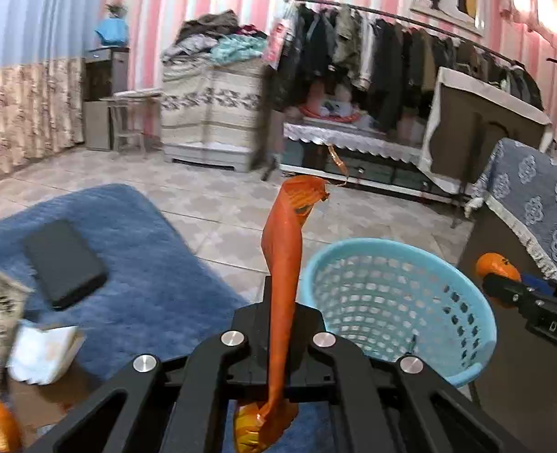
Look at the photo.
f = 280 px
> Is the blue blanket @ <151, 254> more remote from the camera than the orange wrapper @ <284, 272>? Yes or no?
yes
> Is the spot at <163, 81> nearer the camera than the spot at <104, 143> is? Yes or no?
yes
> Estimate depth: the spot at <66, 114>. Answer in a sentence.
In this image, the depth of the spot at <66, 114> is roughly 2.04 m.
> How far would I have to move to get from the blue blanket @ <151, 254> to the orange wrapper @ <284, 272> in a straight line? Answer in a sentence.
The orange wrapper @ <284, 272> lies at a distance from the blue blanket @ <151, 254> of about 0.26 m.
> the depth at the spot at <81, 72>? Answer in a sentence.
The image puts the spot at <81, 72> at a depth of 1.99 m.
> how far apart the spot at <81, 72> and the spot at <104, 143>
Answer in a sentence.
The straight-line distance between the spot at <81, 72> and the spot at <104, 143> is 0.84 m.
